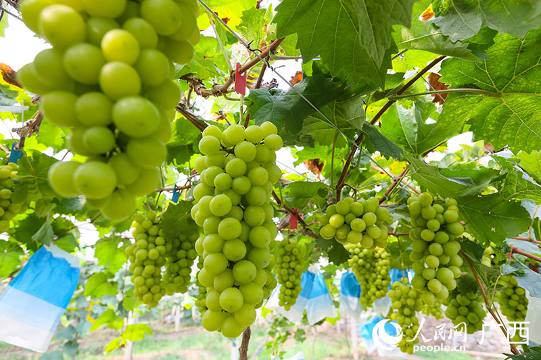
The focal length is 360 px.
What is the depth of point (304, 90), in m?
0.475
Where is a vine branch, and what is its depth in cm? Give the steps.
Location: (378, 117)
Endpoints: (336, 190), (441, 55)
Size in pixels = sqrt((441 - 336)^2 + (190 - 55)^2) = 171 px
Physical size: about 27.3 cm
Depth = focal length * physical size / size in pixels = 360 * 27.3 / 171 = 57.5 cm
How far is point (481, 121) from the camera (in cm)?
57.8
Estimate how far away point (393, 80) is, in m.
0.522
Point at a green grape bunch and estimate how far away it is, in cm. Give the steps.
Location: (236, 223)
Endpoints: (232, 336), (240, 125)
Size in pixels = sqrt((240 - 232)^2 + (336 - 125)^2) = 211 px
Physical size: about 20.8 cm
Depth = focal length * physical size / size in pixels = 360 * 20.8 / 211 = 35.5 cm
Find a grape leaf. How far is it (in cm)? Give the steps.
Location: (293, 102)
Endpoints: (251, 116), (343, 84)
Size in pixels = sqrt((343 - 251)^2 + (116 - 84)^2) = 97 px
Physical size: about 12.9 cm
Depth = focal length * physical size / size in pixels = 360 * 12.9 / 97 = 47.9 cm
